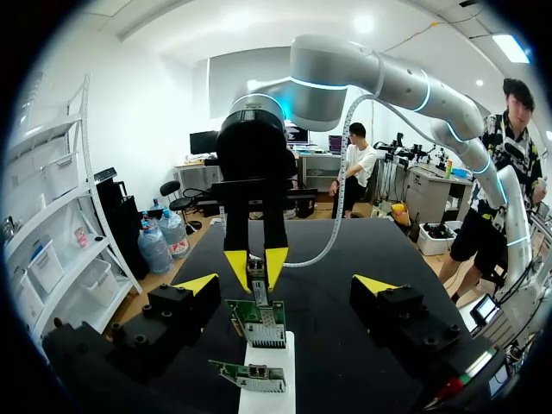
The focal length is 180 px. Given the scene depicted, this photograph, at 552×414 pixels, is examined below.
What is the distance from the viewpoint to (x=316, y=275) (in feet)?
1.319

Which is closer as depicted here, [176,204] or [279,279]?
[279,279]

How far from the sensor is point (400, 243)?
0.479 metres

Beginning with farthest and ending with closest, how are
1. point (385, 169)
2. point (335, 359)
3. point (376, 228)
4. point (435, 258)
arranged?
point (385, 169) > point (435, 258) > point (376, 228) > point (335, 359)

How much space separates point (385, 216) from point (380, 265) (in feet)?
4.903

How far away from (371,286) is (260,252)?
42.7 cm

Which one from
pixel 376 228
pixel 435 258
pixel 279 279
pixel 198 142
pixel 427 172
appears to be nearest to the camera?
pixel 279 279

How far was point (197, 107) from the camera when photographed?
8.085 feet

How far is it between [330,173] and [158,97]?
108.62 inches

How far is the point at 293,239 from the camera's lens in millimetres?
541

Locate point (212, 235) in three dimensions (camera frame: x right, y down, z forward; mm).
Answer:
(-239, 83, 567)

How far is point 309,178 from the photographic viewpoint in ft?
8.601

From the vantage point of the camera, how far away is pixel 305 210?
7.777 ft

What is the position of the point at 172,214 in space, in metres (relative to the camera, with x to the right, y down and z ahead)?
(-1.083, 0.033, 1.527)

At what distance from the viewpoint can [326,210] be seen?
2568 millimetres

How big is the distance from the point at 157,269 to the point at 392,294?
180.7cm

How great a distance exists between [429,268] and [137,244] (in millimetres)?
1936

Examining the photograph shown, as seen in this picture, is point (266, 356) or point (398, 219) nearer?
point (266, 356)

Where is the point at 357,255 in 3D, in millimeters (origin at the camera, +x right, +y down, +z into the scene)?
(198, 122, 455)

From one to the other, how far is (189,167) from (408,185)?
2.834 m

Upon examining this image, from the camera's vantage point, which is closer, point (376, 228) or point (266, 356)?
point (266, 356)

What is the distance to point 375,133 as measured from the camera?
251.2 centimetres

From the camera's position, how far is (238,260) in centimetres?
18.6
